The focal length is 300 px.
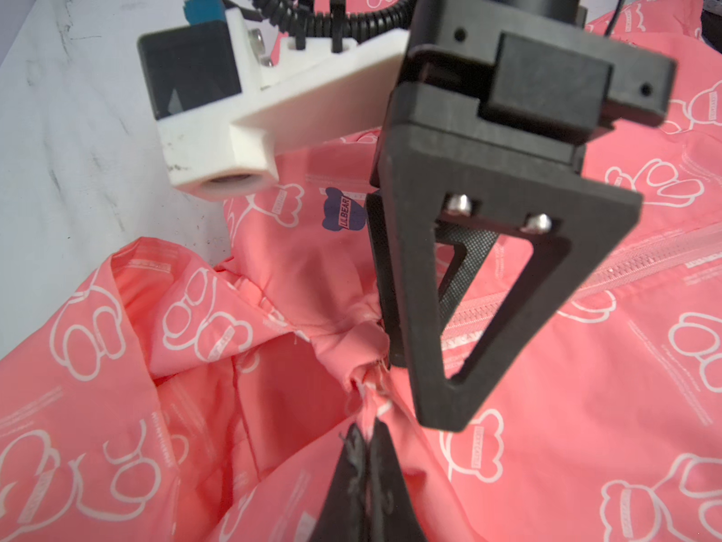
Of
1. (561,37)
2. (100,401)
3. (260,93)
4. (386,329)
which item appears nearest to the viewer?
(561,37)

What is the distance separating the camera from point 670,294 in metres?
0.170

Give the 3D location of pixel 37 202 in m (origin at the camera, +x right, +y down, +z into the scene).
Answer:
(-0.274, -0.055, 0.269)

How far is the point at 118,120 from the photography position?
0.299 m

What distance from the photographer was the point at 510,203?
0.074 meters

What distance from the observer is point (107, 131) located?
0.965 ft

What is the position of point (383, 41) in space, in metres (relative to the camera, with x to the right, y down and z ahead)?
(0.006, -0.059, 0.082)

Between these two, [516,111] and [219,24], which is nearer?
[516,111]

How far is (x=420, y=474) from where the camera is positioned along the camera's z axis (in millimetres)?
108

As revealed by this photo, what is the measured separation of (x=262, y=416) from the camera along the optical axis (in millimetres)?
172

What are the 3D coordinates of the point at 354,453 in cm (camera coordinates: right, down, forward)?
(-0.2, 4.4, 7.9)

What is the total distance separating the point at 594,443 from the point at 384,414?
0.375 feet

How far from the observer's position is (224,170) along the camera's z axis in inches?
3.72

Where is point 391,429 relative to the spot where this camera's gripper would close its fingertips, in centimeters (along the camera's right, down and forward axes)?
(0.7, 0.7, 2.0)

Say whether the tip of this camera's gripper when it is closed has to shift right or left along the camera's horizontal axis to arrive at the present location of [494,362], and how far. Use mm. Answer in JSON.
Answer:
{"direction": "right", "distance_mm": 36}

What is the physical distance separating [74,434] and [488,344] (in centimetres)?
19.1

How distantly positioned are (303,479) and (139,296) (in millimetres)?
136

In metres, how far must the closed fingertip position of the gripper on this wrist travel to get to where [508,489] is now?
0.099

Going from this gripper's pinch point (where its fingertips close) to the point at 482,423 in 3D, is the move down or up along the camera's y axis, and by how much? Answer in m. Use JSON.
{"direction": "down", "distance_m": 0.025}

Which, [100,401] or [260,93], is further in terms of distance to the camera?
[100,401]

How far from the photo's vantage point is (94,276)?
165mm

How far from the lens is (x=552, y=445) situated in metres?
0.148

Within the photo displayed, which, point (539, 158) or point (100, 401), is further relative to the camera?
point (100, 401)

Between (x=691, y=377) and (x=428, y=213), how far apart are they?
18.4cm

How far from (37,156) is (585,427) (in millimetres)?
467

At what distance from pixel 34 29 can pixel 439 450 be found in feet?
1.990

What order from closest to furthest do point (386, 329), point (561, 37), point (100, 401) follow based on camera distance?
point (561, 37)
point (386, 329)
point (100, 401)
